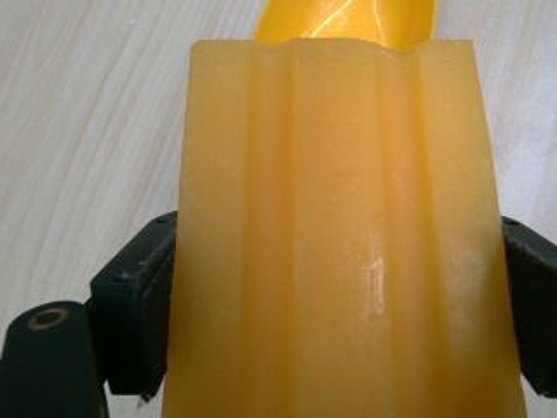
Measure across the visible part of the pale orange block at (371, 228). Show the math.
True size ≈ 6.7 cm
Endpoints: (178, 228), (500, 228)
Size in the image = 500 - 178 = 322 px
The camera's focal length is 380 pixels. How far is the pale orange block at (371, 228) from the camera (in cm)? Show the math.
Depth = focal length × true size / size in the image = 380 × 6.7 / 322 = 7.9 cm
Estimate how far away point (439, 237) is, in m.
0.076
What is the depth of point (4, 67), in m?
0.251
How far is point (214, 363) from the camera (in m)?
0.072
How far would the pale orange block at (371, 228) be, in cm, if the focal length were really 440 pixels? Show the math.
Depth = focal length × true size / size in the image = 440 × 6.7 / 322 = 9.2 cm
